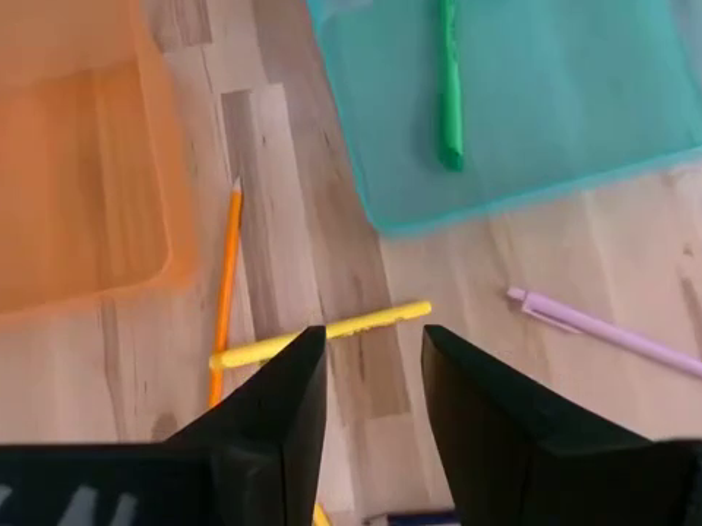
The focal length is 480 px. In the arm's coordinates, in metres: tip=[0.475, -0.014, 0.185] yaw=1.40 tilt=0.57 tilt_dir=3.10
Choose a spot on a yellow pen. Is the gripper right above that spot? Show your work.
Yellow pen: at (373, 320)
Where the gripper would land: (377, 354)
Error right in the image ≈ -0.002 m
Error up in the image ≈ 0.020 m
Image right, in the arm's axes = (cos(yaw), sin(yaw)) = (cos(1.40), sin(1.40)) = (0.170, 0.985)
Image up, in the arm's axes = (-sin(yaw), cos(yaw)) = (-0.985, 0.170)
Move = error right · image right + error up · image up = -0.002 · (0.170, 0.985) + 0.020 · (-0.985, 0.170) = (-0.020, 0.001) m
Target = tip + move = (0.475, -0.014) + (-0.020, 0.001) = (0.455, -0.013) m
Length of the move = √((-0.020)² + 0.001²) = 0.02002 m
Lined up (within 0.02 m)? 0.02002 ≥ 0.02, so no
